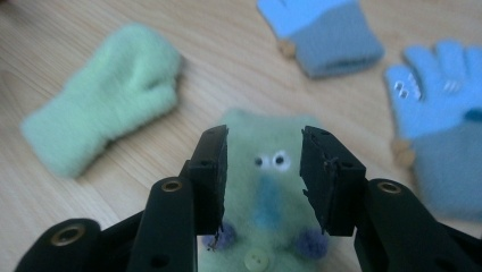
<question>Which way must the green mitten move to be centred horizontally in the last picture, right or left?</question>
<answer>right</answer>
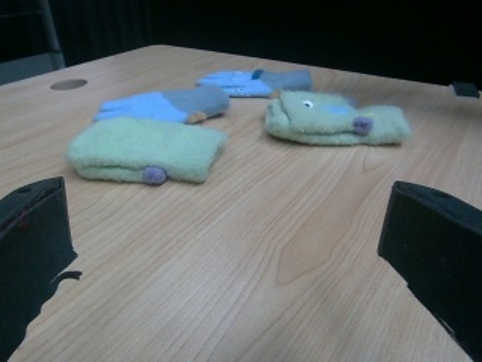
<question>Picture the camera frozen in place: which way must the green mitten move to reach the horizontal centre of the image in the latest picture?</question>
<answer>left</answer>
